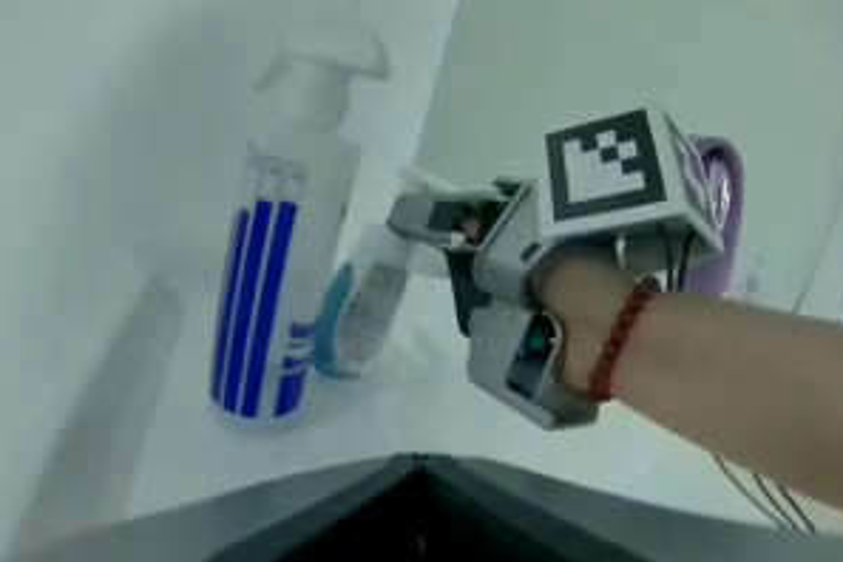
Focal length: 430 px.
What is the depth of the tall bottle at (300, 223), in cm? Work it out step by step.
True span ≈ 5.4 cm
Endpoints: (238, 207), (340, 233)
Span in pixels = sqrt((340 - 238)^2 + (233 - 207)^2) = 105 px
Depth = focal length * true span / span in pixels = 430 * 5.4 / 105 = 22.1 cm
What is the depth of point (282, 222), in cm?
20.8
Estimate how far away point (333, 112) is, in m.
0.21
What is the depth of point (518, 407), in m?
0.21
